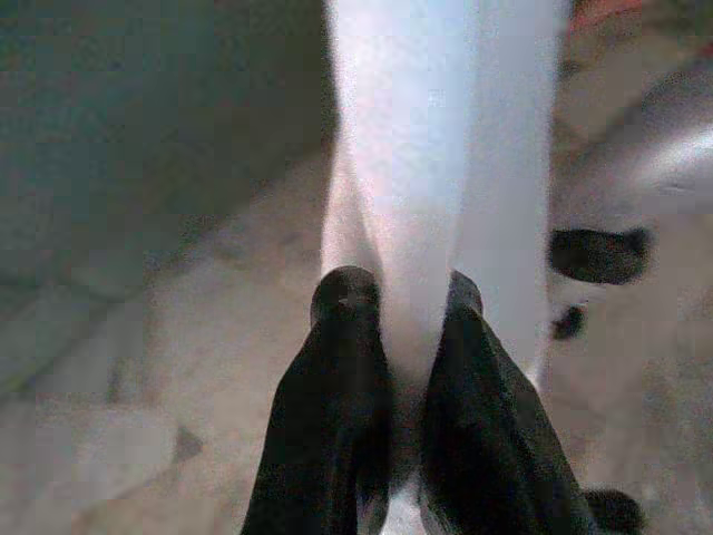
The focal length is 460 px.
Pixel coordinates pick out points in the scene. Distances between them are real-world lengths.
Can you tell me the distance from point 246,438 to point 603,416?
51.8 centimetres

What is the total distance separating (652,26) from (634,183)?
82.9 cm

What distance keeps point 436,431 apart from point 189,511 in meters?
0.698

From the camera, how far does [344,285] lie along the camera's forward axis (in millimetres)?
72

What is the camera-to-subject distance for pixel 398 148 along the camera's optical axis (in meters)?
0.061

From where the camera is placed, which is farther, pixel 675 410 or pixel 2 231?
pixel 675 410

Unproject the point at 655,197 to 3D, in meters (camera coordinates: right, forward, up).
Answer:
(0.194, 0.291, 0.045)

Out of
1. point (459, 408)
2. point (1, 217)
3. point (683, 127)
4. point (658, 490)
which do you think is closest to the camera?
point (459, 408)

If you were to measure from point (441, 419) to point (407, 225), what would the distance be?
0.027 m

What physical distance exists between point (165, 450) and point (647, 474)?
687 millimetres

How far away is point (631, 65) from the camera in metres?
0.861

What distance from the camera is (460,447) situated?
5.9 cm

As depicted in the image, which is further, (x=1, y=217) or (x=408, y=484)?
(x=1, y=217)

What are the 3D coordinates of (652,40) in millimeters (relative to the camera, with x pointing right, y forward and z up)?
(577, 876, 442)

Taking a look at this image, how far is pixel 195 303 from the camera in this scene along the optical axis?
744mm

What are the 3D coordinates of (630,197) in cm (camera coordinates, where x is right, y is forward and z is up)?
(18.5, 30.4, 4.6)

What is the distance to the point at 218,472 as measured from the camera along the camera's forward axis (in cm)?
64.4

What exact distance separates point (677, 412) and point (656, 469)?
88mm

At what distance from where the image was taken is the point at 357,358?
0.203ft

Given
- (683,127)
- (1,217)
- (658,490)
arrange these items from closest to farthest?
(683,127) < (1,217) < (658,490)

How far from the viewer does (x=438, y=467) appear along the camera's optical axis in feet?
0.207

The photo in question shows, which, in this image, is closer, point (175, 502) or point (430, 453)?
point (430, 453)

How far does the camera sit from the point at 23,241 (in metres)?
0.401
